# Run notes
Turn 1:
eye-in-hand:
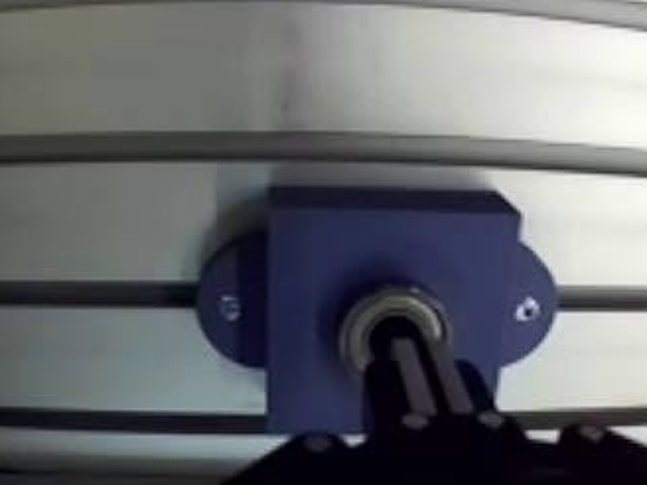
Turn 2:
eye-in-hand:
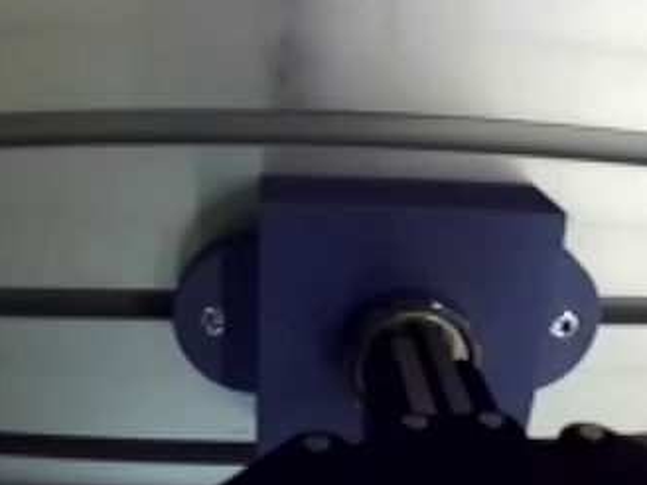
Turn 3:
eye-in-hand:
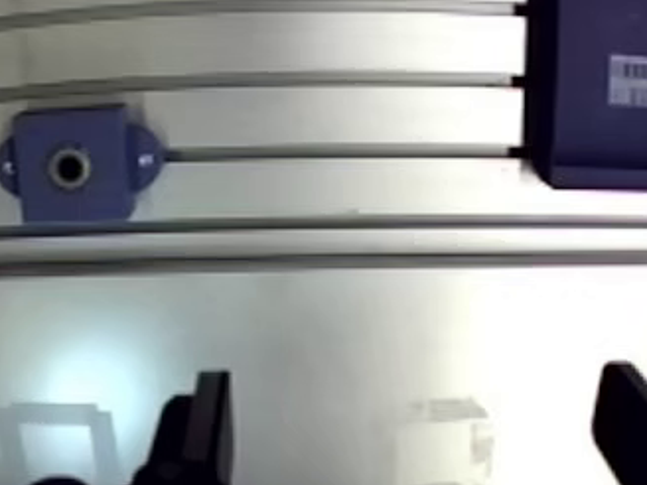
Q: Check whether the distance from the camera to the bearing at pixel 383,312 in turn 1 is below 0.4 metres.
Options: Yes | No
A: Yes
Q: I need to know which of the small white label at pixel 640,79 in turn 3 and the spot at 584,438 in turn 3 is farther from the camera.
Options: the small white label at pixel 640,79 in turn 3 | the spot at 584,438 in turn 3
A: the spot at 584,438 in turn 3
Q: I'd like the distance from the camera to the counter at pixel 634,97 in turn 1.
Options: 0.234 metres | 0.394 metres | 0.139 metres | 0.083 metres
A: 0.234 metres
